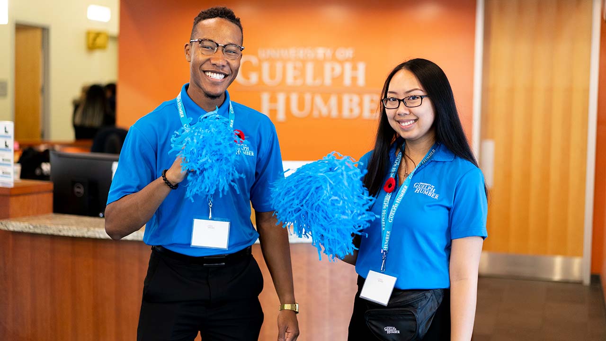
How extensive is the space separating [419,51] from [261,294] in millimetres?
3555

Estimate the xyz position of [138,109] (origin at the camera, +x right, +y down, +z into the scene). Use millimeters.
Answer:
(-1768, -656, 6230)

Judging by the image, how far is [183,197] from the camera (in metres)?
1.67

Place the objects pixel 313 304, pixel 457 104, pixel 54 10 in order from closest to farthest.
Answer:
pixel 313 304
pixel 457 104
pixel 54 10

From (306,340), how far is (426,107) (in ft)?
5.57

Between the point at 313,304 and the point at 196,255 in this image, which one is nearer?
the point at 196,255

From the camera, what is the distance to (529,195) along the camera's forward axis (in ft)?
18.9

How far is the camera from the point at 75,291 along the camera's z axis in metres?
2.89

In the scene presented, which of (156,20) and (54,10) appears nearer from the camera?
(156,20)

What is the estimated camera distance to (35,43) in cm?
901

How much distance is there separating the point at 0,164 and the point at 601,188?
516 cm

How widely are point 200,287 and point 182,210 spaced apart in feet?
0.76

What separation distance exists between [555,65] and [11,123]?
480cm

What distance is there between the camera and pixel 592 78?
5520mm

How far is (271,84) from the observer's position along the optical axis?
585 cm

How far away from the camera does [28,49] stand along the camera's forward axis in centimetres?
893

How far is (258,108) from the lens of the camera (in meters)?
5.85

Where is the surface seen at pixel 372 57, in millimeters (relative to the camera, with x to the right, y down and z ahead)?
(689, -1113, 5699)

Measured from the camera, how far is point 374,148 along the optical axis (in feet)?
5.77

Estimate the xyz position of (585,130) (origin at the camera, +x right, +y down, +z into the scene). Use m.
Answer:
(2.74, -0.39, 5.61)

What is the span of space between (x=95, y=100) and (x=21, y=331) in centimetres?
388

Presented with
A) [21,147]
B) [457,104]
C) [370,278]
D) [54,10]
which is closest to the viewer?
[370,278]

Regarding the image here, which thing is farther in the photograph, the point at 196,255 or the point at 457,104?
the point at 457,104
